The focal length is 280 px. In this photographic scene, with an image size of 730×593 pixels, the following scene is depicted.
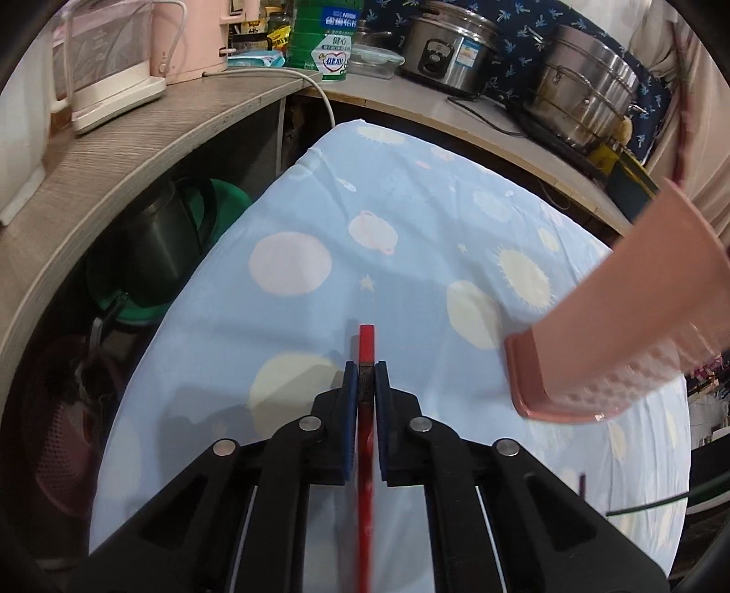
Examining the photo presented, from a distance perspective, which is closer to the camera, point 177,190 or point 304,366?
point 304,366

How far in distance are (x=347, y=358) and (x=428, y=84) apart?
28.31 inches

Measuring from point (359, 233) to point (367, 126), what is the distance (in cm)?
22.5

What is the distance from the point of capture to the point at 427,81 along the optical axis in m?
0.540

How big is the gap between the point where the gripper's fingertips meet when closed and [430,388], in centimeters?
3.7

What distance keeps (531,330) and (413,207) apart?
134mm

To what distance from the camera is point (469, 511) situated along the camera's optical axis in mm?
44

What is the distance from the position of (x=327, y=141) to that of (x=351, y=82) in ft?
0.947

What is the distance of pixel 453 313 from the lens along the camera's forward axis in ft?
0.552

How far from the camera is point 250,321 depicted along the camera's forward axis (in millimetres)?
136

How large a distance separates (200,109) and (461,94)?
646 millimetres

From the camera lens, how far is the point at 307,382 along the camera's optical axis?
0.126 m

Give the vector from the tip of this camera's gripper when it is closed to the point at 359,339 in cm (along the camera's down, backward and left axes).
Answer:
(-1.2, -1.3, 0.3)

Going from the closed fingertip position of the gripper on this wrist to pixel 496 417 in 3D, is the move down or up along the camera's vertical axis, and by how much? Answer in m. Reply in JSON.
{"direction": "down", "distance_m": 0.034}

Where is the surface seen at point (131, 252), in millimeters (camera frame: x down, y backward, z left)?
(-60, -288, 328)

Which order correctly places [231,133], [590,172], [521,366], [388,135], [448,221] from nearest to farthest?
[521,366] → [448,221] → [388,135] → [231,133] → [590,172]

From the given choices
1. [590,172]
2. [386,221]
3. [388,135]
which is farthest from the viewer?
[590,172]

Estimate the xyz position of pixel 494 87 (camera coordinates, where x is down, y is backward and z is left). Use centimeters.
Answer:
(-74.6, -71.8, -46.0)

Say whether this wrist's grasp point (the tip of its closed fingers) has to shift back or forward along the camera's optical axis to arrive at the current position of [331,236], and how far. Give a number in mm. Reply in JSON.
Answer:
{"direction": "forward", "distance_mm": 49}

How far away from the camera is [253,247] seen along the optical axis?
16.2cm

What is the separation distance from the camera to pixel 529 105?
513 mm

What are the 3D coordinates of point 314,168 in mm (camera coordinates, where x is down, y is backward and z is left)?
(-113, -227, 45)

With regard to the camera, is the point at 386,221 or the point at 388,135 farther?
the point at 388,135

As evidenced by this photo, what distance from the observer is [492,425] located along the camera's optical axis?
0.134 m

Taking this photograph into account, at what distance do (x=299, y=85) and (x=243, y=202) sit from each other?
238 mm

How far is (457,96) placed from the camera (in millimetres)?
566
